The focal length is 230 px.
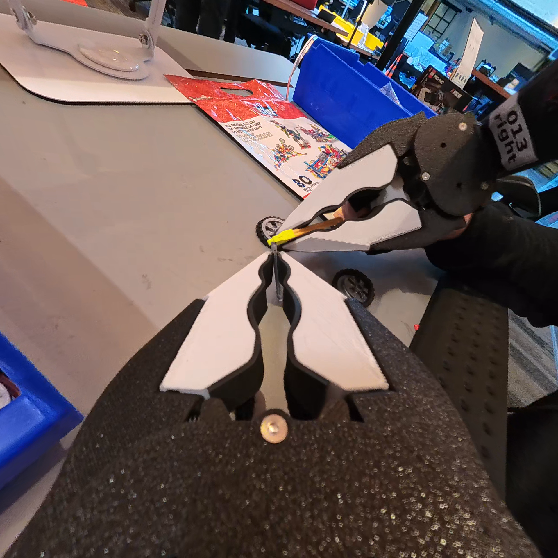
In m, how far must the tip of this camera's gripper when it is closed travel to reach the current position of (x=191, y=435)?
0.114

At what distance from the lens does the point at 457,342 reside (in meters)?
0.244

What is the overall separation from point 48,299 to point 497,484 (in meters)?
0.331

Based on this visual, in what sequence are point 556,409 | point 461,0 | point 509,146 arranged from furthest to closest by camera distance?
point 461,0 > point 556,409 > point 509,146

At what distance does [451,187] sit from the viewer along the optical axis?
0.547ft

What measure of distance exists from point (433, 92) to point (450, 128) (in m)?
1.855

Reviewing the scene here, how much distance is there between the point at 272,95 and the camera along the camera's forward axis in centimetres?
46.9

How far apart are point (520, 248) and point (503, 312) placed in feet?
0.311

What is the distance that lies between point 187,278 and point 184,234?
0.153ft

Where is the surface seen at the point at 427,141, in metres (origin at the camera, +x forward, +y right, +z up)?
(0.164, 0.104, 0.096)

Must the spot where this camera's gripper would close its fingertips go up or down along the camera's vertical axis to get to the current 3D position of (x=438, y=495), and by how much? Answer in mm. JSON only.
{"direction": "down", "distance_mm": 54}

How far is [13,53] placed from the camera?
0.796 ft

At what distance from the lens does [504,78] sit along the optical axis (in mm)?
2131

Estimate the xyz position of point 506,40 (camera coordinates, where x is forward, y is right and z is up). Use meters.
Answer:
(4.565, 4.440, 4.650)

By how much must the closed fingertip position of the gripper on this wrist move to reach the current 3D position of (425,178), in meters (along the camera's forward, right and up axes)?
(0.015, 0.104, 0.056)

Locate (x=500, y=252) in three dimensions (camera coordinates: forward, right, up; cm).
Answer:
(28.0, 26.5, 3.2)

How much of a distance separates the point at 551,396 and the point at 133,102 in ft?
1.901

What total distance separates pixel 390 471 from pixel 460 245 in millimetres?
318

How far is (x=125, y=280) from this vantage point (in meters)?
0.167

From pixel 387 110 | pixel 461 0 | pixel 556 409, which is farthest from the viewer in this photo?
pixel 461 0

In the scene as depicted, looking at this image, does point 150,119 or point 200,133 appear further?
point 200,133

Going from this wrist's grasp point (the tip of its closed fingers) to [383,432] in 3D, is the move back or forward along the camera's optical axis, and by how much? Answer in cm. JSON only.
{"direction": "back", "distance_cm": 9.8}

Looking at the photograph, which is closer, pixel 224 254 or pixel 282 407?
pixel 282 407

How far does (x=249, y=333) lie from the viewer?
0.261ft

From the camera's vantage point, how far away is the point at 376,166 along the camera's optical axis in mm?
168

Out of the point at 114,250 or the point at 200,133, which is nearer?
the point at 114,250

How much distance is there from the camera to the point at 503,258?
0.284 meters
